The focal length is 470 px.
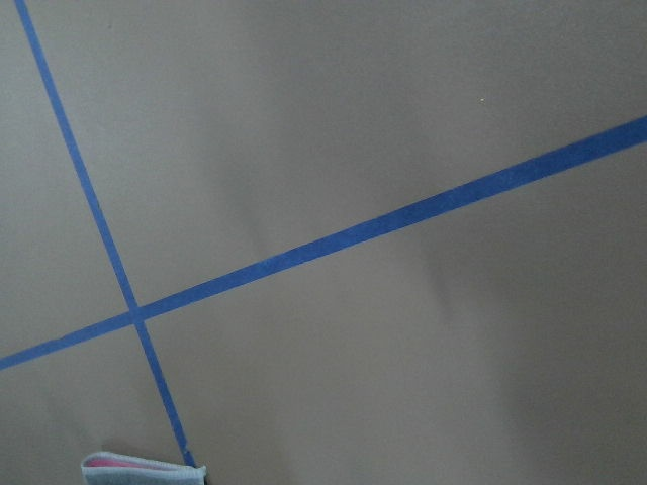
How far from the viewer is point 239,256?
29.5cm

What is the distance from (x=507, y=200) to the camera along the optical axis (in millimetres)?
224

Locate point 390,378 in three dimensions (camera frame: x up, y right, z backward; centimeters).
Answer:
(-7.8, 3.8, -26.4)

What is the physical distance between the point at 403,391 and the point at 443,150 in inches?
5.28

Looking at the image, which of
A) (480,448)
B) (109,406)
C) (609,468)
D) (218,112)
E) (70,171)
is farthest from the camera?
(109,406)

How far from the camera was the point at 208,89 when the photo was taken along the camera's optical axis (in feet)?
0.936

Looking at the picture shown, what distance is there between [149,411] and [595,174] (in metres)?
0.332

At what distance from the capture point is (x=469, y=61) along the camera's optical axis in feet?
0.726

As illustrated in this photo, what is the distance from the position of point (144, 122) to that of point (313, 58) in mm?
130

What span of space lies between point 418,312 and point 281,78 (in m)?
0.151

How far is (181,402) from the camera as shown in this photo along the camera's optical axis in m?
0.336

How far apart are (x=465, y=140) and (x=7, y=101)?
1.158ft

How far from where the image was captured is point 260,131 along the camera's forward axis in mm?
275

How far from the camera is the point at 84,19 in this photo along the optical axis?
1.047ft

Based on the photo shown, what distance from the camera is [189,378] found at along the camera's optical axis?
1.081 ft

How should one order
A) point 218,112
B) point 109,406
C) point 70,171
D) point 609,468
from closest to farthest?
point 609,468
point 218,112
point 70,171
point 109,406

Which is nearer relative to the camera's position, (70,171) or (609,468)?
(609,468)

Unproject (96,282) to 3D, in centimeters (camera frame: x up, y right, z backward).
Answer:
(-3.2, -17.3, -35.5)

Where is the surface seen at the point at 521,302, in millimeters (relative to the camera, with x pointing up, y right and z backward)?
(-30, 97, -228)

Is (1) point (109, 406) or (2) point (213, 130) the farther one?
(1) point (109, 406)

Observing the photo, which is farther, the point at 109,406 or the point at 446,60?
the point at 109,406

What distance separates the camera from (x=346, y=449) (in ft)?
0.932

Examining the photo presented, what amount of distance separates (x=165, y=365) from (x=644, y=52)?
1.093 feet
